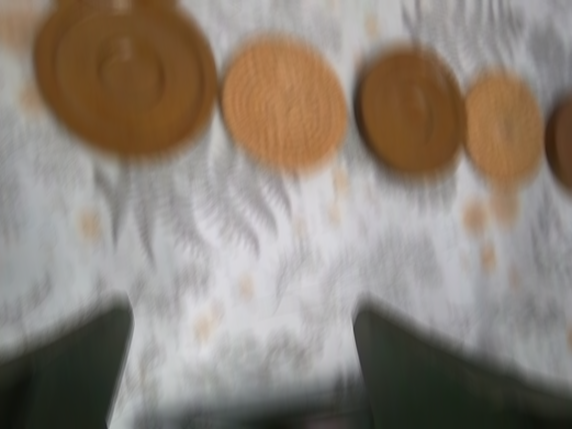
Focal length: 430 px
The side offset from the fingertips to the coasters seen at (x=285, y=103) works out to 1 in right.
